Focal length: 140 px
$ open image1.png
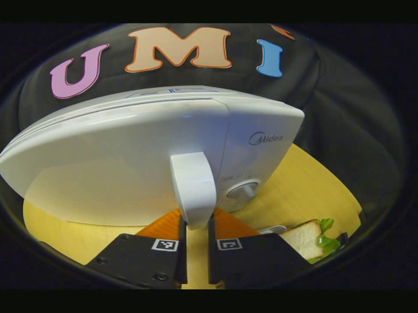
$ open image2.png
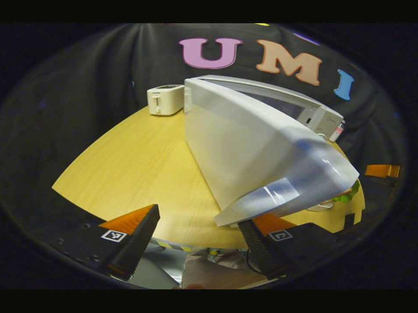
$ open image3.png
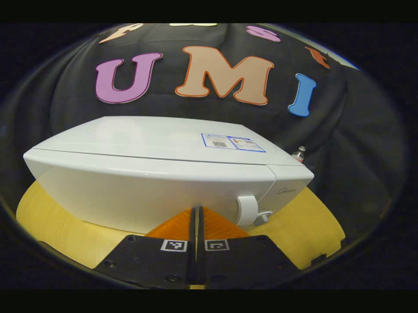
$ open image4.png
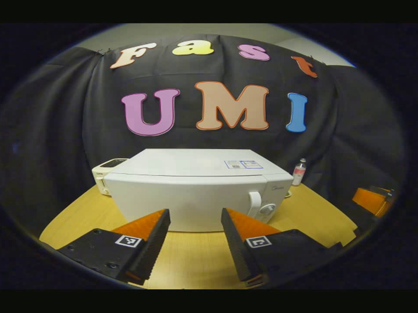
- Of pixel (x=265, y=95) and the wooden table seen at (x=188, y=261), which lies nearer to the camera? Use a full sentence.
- In this photo, of pixel (x=265, y=95) and the wooden table seen at (x=188, y=261), the one closer to the camera is the wooden table seen at (x=188, y=261).
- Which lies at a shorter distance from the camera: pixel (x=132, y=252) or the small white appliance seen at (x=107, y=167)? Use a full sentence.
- Measured from the camera, the closer of pixel (x=132, y=252) and the small white appliance seen at (x=107, y=167) is pixel (x=132, y=252).
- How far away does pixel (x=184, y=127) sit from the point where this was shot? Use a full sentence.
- Pixel (x=184, y=127) sits 617mm from the camera.
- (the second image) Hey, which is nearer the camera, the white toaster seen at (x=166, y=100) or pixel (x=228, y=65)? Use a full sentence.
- Of the white toaster seen at (x=166, y=100) and pixel (x=228, y=65), nearest the camera position is the white toaster seen at (x=166, y=100).
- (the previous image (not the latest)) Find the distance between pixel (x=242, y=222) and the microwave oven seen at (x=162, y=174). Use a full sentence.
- The Euclidean distance from pixel (x=242, y=222) to the microwave oven seen at (x=162, y=174) measures 101mm.
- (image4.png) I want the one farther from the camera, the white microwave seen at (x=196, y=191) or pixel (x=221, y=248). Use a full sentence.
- Between the white microwave seen at (x=196, y=191) and pixel (x=221, y=248), the more distant from the lens is pixel (x=221, y=248).
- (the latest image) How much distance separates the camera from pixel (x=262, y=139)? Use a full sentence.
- In camera coordinates, pixel (x=262, y=139) has a depth of 581mm.
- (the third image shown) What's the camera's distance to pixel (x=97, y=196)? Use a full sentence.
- Pixel (x=97, y=196) has a depth from the camera of 112mm.
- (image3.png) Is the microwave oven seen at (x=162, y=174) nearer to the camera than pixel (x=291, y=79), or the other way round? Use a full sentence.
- Looking at pixel (x=291, y=79) and the microwave oven seen at (x=162, y=174), what sits nearer the lens is the microwave oven seen at (x=162, y=174).
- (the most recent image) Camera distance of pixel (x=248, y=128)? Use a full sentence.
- Pixel (x=248, y=128) appears at a camera distance of 577mm.
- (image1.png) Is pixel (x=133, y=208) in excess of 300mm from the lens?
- no
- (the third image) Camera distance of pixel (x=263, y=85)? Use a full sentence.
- The range from the camera to pixel (x=263, y=85) is 386mm.
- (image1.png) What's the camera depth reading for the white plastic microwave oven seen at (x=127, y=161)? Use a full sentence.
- The depth of the white plastic microwave oven seen at (x=127, y=161) is 86mm.
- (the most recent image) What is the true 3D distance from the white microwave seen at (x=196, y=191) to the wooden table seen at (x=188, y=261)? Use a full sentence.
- In the real scene, the white microwave seen at (x=196, y=191) and the wooden table seen at (x=188, y=261) are separated by 210mm, point to point.
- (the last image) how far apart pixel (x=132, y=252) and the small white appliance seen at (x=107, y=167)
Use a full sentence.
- From pixel (x=132, y=252) to the small white appliance seen at (x=107, y=167) it is 598mm.
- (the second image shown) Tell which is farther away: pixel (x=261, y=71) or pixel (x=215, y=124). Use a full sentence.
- Of the pair pixel (x=261, y=71) and pixel (x=215, y=124), the one farther out is pixel (x=261, y=71).
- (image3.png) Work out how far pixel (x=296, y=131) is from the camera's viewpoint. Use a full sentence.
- The z-distance from the camera to pixel (x=296, y=131) is 454mm.
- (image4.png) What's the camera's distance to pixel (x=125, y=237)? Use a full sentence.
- Relative to the camera, pixel (x=125, y=237) sits at a depth of 67mm.
